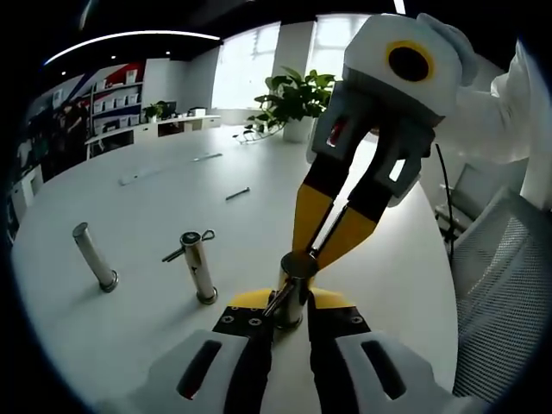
1. Compute the depth of pixel (216, 259) in camera coordinates. Answer in cm. Round it. Write numbers in words.
Seventeen centimetres
2. how far is it pixel (310, 296) to pixel (314, 239)
Answer in cm. Round it. Write numbers in words.
Three centimetres
3. Tell me the distance from the viewpoint to pixel (210, 291). Answer in cm. Round it. Write numbers in words.
Twelve centimetres
4. Between pixel (314, 239) and pixel (153, 169), which is further from where the shot was taken?
Pixel (153, 169)
5. From the camera, how far is pixel (423, 246)? Answer in cm. Round it. Write numbers in words.
Twenty-three centimetres
6. In this picture, how far from the camera is pixel (310, 296)? Answer in cm. Round it. Write numbers in words.
Ten centimetres
